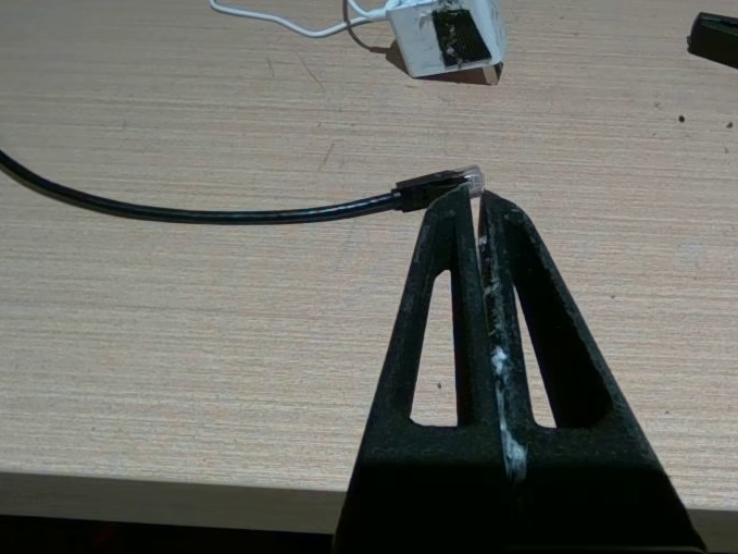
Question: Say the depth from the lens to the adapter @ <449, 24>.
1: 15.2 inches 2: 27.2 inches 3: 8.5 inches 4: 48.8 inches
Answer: 1

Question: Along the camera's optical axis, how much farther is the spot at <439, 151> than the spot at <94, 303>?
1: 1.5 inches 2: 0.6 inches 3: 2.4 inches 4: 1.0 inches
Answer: 3

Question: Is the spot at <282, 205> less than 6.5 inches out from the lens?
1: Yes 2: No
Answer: 2

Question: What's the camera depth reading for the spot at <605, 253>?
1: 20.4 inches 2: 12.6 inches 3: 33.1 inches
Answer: 2

